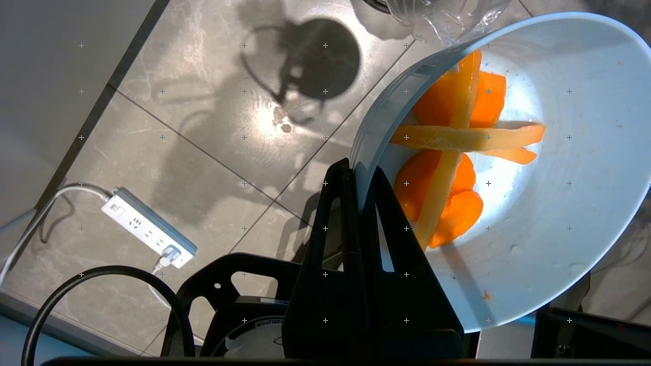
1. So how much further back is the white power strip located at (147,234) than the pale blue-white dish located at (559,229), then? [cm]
54.2 centimetres
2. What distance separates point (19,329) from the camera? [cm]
82.4 centimetres
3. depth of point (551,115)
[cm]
15.7 centimetres
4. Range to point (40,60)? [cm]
37.1 centimetres
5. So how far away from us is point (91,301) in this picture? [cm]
81.6 centimetres
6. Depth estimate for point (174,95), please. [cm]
62.1 centimetres
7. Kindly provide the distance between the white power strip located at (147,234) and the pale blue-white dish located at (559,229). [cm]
74.0 centimetres
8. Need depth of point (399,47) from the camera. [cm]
61.0 centimetres
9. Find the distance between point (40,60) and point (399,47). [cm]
53.1 centimetres
